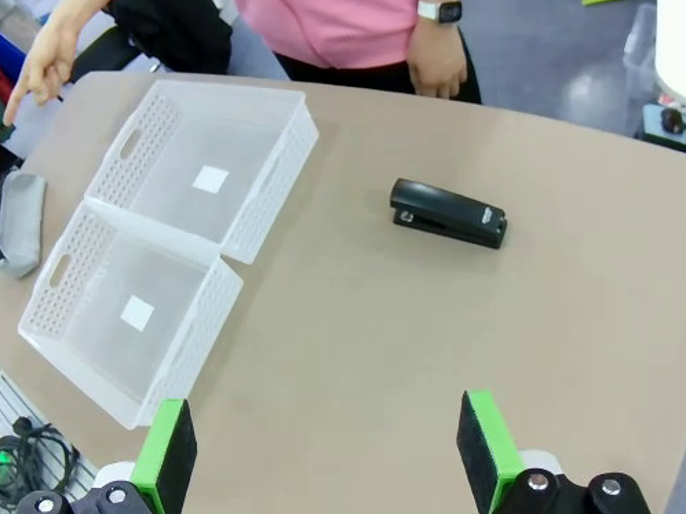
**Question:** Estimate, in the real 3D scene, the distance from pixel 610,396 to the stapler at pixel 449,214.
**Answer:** 0.230 meters.

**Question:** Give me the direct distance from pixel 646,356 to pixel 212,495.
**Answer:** 0.460 meters.

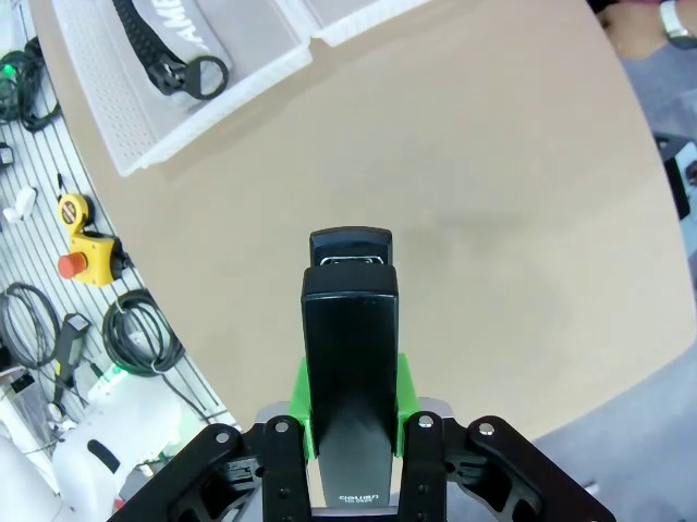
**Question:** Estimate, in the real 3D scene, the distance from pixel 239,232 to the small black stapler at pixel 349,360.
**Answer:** 0.325 meters.

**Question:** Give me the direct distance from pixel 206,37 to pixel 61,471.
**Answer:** 0.574 meters.

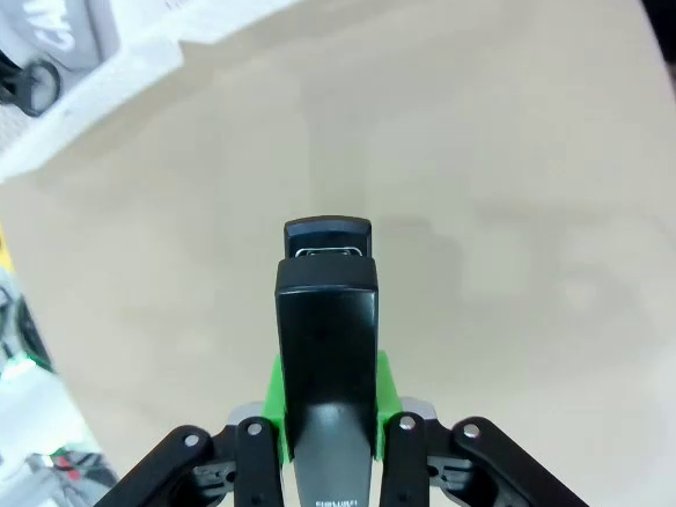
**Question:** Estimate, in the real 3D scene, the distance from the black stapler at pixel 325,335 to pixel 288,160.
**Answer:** 0.173 meters.

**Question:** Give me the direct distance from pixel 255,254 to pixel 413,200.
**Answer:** 0.111 meters.

